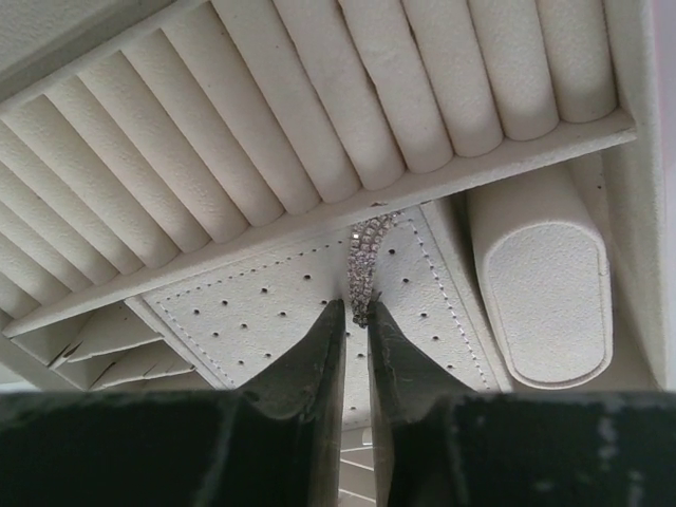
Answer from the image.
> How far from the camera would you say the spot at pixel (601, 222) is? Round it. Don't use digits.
fifteen centimetres
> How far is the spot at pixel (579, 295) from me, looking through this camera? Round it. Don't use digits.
twelve centimetres
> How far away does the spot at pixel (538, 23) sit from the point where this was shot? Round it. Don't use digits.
ten centimetres
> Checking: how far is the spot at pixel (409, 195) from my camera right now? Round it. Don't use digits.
twelve centimetres
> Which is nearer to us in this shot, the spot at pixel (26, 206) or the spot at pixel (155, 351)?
the spot at pixel (26, 206)
